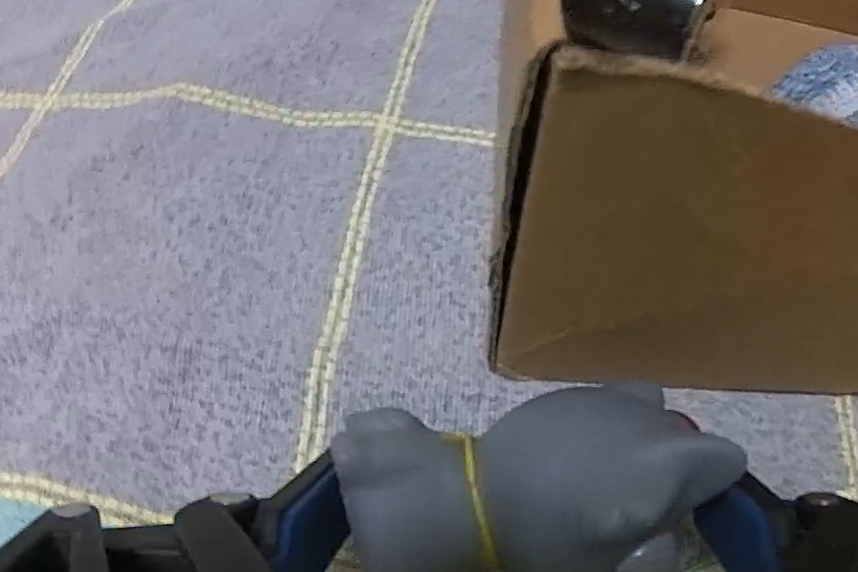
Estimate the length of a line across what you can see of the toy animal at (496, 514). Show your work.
Real size: about 6.8 cm
Edge pixels: (349, 532), (735, 485)
Size in the image = sqrt((735 - 349)^2 + (532 - 485)^2) = 389 px
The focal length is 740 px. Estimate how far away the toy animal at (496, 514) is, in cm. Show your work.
Distance from the camera = focal length * real size / size in the image = 740 * 6.8 / 389 = 12.9 cm
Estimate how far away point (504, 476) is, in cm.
12.5
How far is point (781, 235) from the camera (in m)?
0.143
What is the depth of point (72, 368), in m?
0.179
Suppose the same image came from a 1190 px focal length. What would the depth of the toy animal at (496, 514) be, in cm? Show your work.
Distance from the camera = focal length * real size / size in the image = 1190 * 6.8 / 389 = 20.8 cm
